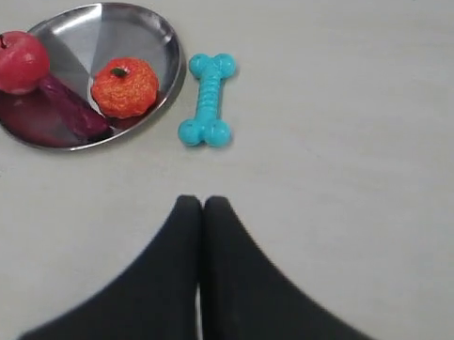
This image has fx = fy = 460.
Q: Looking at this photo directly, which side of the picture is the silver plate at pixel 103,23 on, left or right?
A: left
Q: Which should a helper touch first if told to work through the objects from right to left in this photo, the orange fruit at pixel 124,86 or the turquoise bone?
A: the turquoise bone
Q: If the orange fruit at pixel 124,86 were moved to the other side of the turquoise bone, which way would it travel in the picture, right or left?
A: right
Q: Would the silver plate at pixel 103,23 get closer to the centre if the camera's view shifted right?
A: no
